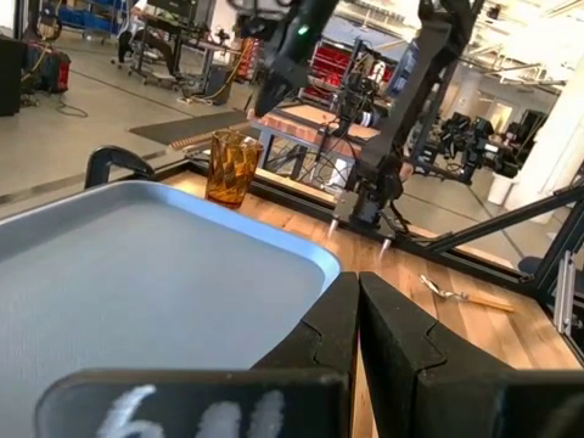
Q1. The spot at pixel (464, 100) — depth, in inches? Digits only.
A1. 184.3

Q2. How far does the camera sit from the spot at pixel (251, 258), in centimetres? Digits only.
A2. 55.0

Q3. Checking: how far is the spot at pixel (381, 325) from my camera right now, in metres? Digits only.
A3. 0.076

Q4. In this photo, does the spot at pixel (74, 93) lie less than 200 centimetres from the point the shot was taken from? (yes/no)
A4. No.

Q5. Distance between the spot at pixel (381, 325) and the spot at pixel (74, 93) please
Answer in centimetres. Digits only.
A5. 507.4

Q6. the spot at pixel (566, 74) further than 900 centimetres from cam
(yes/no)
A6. No.

